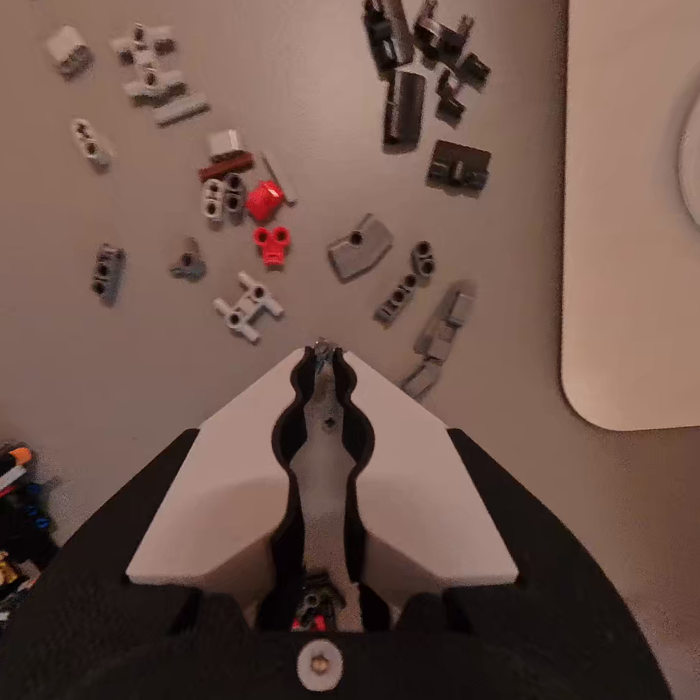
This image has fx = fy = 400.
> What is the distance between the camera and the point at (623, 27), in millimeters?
176
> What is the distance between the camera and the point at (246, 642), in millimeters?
47
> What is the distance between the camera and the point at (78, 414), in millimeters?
183
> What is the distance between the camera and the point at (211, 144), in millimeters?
171
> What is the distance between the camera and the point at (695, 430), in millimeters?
193
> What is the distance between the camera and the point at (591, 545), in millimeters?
196
